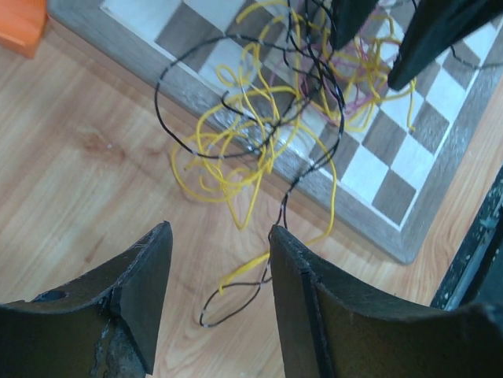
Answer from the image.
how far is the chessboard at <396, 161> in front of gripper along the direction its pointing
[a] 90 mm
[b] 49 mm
a
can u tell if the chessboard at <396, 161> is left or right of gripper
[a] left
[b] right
b
